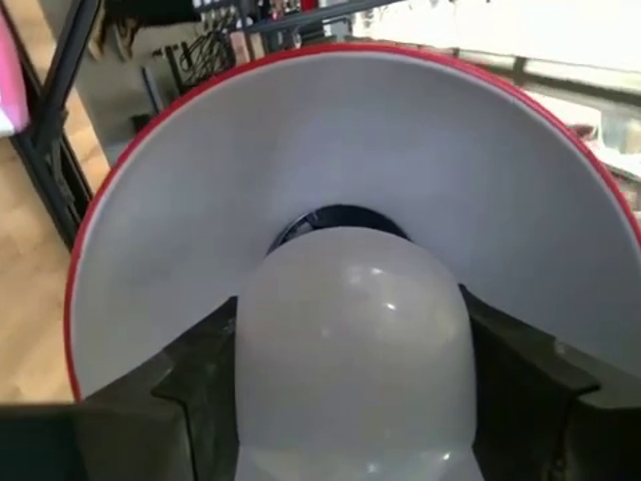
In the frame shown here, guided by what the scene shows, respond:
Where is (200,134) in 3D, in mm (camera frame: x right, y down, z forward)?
(-28, -25, 99)

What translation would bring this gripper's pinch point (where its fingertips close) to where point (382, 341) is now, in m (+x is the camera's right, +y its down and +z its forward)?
(0.007, 0.000, -0.029)

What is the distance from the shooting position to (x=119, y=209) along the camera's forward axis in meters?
0.101

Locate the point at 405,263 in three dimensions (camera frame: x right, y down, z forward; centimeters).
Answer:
(1.7, 0.5, 8.9)

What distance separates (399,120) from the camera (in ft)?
0.348

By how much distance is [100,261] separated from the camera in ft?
0.338

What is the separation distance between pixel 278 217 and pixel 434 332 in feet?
0.202

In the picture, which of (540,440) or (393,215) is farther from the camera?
(393,215)

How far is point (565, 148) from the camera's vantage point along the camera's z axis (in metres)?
0.095

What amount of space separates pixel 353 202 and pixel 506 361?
0.066 metres

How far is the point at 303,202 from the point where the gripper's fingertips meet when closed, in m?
0.036

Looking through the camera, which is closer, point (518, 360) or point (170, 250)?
point (518, 360)

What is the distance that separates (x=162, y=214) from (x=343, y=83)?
55mm

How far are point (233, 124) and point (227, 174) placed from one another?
0.049 feet

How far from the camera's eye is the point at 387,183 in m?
0.122

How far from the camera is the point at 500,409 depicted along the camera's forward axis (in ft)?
0.250

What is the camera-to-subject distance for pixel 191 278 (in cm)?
12.2

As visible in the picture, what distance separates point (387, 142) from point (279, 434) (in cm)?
7.4

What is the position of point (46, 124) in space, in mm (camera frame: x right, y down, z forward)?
(-315, -133, 473)

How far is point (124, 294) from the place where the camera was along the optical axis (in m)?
0.110

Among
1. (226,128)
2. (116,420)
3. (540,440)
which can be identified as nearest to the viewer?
(116,420)

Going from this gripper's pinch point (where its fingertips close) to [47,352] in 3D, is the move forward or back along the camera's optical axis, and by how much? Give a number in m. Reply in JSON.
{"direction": "forward", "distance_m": 0.334}

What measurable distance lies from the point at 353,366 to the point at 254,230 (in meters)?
0.059

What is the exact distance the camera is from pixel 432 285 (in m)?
0.087

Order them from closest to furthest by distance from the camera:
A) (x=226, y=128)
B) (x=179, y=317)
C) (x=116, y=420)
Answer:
(x=116, y=420)
(x=226, y=128)
(x=179, y=317)

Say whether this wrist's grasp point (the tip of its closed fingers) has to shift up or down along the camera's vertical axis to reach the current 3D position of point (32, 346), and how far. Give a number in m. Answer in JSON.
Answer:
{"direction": "down", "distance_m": 0.090}

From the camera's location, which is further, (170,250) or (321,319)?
(170,250)
